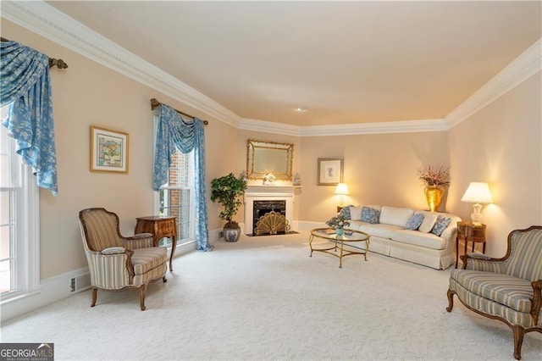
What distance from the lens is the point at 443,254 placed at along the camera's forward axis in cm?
465

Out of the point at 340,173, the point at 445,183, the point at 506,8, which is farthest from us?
the point at 340,173

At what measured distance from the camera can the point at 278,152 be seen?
25.6ft

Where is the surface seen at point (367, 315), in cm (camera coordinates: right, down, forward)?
(98, 138, 294)

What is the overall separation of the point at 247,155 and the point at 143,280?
186 inches

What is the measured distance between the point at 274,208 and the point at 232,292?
4.31 m

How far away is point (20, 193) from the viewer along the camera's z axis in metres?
2.79

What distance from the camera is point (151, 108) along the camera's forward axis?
4340 mm

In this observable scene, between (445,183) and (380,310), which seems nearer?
(380,310)

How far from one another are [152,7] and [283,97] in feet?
9.99

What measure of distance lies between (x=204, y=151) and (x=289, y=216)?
3310 mm

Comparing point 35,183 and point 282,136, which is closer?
point 35,183

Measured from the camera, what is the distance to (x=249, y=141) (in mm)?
7371

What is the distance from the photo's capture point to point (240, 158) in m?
7.29

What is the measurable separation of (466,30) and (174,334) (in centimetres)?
406

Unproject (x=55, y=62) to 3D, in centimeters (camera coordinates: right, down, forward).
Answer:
(-221, -121, 294)

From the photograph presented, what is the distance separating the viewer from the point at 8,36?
2.62m

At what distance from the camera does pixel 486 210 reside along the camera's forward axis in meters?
4.58

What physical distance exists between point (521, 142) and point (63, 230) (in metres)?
5.60

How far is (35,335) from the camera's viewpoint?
2402 millimetres

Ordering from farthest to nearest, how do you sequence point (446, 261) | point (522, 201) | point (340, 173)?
point (340, 173) → point (446, 261) → point (522, 201)

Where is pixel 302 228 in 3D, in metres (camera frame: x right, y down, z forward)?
(0.90, 1.35, 8.09)

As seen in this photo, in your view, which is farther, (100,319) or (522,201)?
(522,201)
